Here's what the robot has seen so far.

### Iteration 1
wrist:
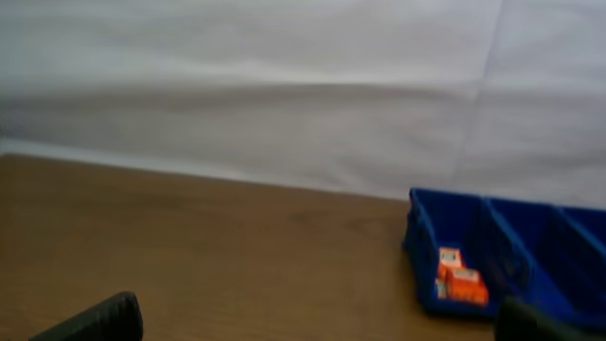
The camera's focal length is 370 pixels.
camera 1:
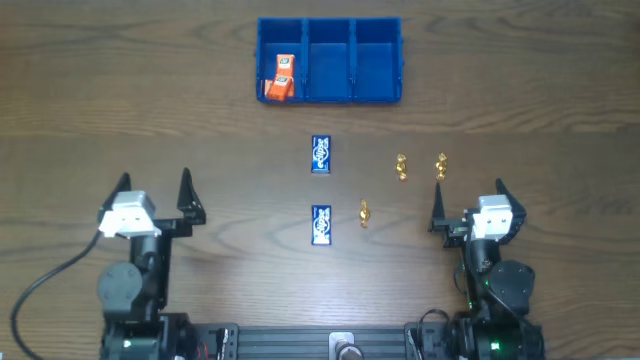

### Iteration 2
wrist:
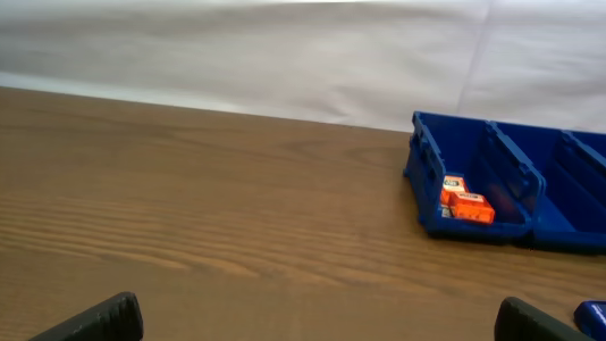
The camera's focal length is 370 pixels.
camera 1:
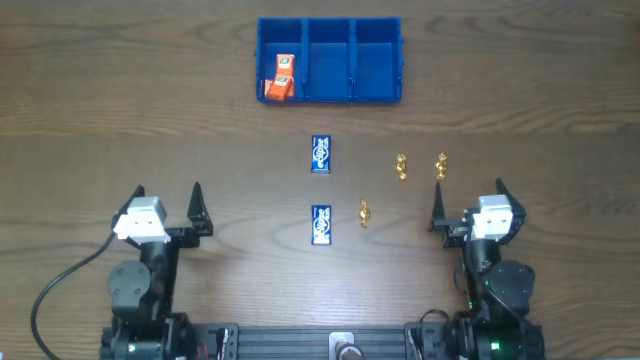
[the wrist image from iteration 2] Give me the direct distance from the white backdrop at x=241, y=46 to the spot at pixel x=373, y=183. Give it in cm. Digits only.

29.7

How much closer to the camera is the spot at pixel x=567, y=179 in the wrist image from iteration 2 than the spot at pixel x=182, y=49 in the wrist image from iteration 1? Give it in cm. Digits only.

14.5

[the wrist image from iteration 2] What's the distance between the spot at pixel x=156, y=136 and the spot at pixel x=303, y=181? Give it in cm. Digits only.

22.6

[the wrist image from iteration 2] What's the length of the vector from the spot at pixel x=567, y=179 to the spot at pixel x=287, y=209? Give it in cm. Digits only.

34.2

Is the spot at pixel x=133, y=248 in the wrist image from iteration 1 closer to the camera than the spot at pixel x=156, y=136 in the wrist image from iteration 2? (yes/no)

Yes.

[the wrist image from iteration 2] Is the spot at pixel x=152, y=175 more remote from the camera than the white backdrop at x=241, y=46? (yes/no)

No.

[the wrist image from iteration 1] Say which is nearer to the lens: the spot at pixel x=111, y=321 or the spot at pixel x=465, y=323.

spot at pixel x=111, y=321

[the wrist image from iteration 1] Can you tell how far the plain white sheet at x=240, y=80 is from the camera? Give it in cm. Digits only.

58.8

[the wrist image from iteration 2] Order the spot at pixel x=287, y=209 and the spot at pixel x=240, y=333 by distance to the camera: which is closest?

spot at pixel x=240, y=333

